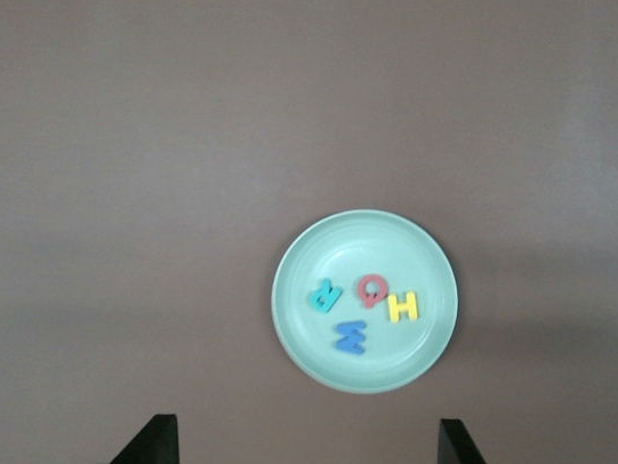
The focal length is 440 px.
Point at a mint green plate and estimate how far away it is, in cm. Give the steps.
Location: (347, 246)
Opposite edges: (272, 301), (457, 301)
Size in the image = 457 - 272 = 185 px
True size ≈ 19.9 cm
Depth = focal length × true size / size in the image = 440 × 19.9 / 185 = 47.3 cm
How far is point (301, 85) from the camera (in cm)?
47.9
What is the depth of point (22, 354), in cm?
54.7
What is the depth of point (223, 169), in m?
0.498
